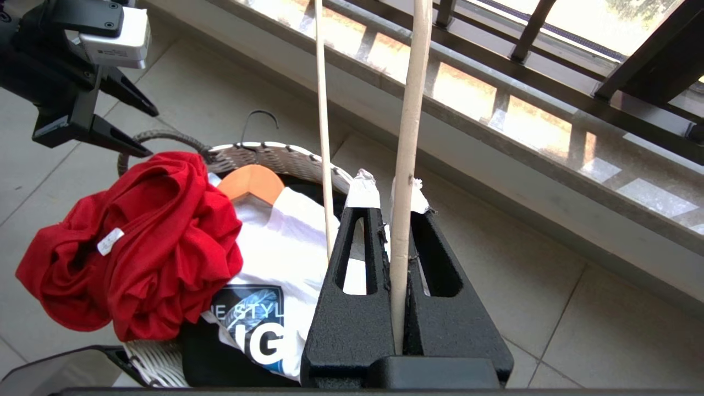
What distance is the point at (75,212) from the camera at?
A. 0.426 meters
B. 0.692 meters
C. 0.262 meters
A
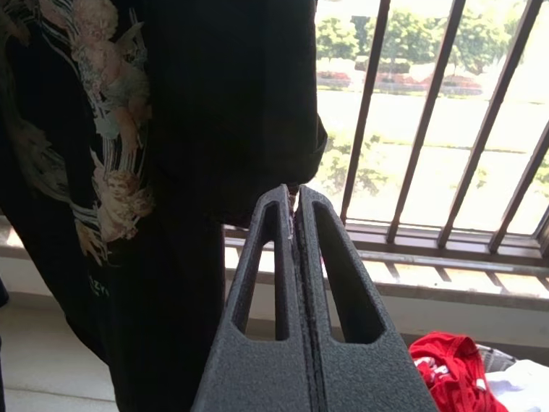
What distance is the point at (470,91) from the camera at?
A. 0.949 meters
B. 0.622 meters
A
